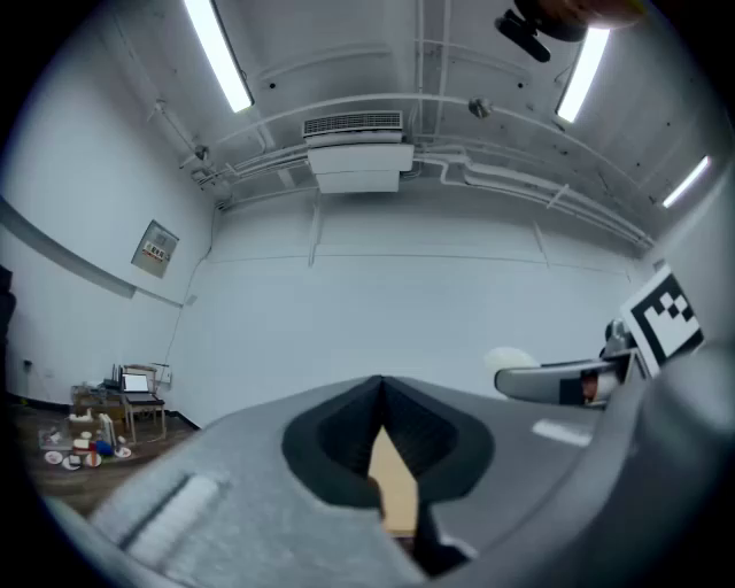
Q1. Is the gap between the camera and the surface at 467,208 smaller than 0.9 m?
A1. nope

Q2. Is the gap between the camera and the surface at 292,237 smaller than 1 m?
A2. nope

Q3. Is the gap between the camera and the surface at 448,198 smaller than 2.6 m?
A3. yep

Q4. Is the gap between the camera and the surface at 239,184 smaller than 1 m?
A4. nope

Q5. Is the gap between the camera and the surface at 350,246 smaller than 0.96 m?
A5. nope

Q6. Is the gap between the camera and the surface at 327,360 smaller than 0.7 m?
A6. nope

